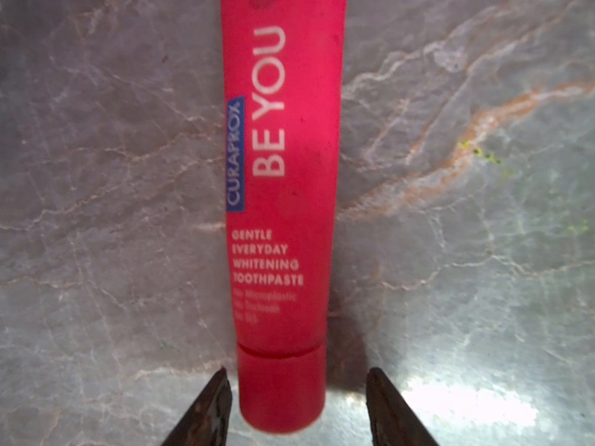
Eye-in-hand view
Input: What translation, sideways and vertical only, points the jaws at the pink-red toothpaste tube at <281, 36> in inches?
Output: 0.2 inches left, 4.0 inches up.
Input: what's the forward distance to the pink-red toothpaste tube at <281, 36> from the fingertips along the approach axis
Answer in inches.
Output: 1.1 inches.
